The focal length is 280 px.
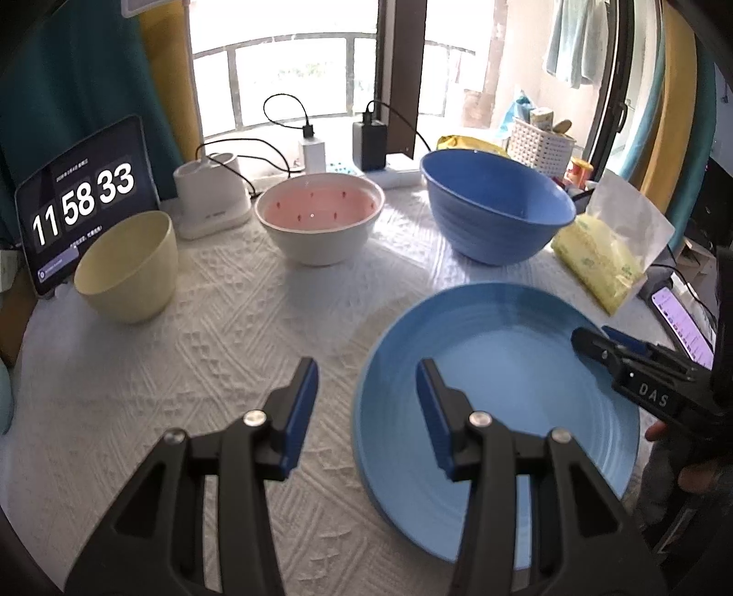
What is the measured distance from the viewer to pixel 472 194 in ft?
1.009

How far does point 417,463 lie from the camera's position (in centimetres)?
13.9

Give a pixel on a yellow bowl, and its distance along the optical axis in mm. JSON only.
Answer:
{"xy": [128, 266], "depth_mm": 229}

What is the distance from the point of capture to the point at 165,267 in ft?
0.648

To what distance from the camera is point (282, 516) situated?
0.122m

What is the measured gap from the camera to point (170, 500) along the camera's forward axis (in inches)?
1.63

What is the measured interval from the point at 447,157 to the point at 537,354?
227 millimetres

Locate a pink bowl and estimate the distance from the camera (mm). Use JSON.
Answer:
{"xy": [321, 220], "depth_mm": 304}

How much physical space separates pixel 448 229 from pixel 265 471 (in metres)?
0.240

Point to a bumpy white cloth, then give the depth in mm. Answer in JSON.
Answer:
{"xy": [206, 344], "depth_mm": 200}

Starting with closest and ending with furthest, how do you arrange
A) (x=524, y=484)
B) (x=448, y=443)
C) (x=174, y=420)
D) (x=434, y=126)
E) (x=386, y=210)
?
(x=448, y=443)
(x=524, y=484)
(x=174, y=420)
(x=386, y=210)
(x=434, y=126)

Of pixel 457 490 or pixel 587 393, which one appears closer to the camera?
pixel 457 490

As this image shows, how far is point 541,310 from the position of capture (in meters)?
0.193

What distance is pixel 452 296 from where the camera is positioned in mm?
197

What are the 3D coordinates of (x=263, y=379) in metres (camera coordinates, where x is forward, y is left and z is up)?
(0.185, 0.072, -0.059)

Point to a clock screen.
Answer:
(83, 202)

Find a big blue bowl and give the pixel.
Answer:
(495, 211)

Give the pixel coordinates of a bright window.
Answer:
(284,69)

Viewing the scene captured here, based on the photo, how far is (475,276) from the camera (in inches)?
10.32

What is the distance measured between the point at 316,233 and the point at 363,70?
6.256 ft

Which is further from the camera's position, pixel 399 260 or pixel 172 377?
pixel 399 260

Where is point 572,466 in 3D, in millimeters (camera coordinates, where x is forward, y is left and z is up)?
(51, -58, -47)

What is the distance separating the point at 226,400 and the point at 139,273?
0.120m
